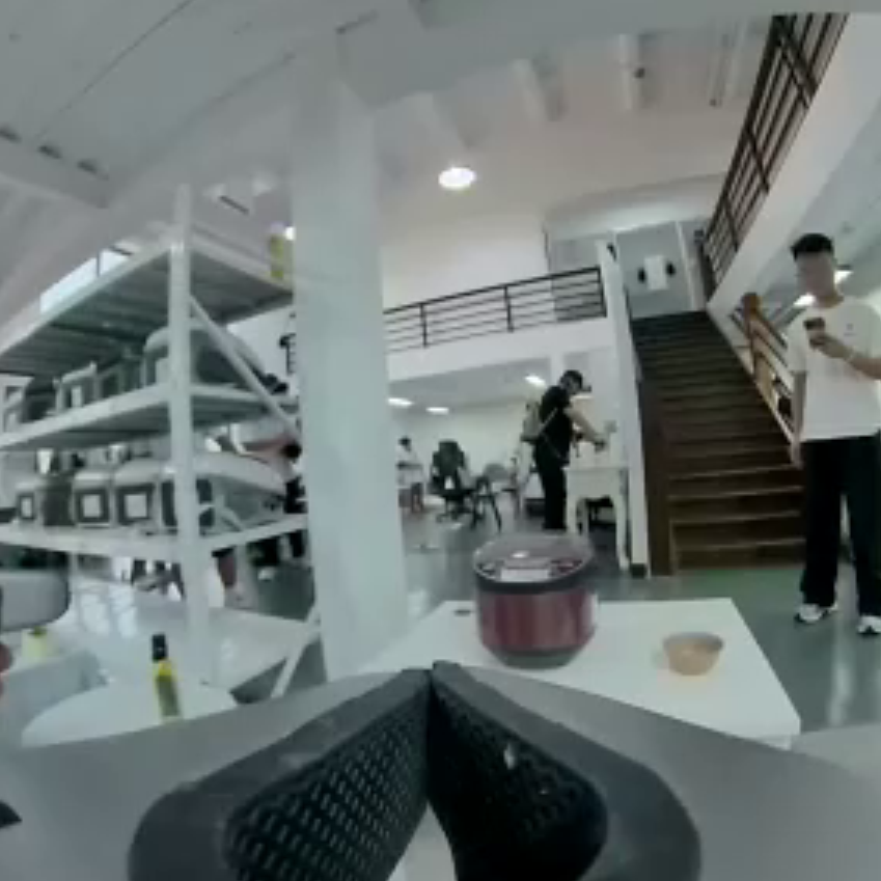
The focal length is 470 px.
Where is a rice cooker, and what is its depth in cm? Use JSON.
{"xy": [533, 599], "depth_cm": 81.7}
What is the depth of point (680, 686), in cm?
72.4
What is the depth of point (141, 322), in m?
1.707
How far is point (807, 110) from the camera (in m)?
2.274
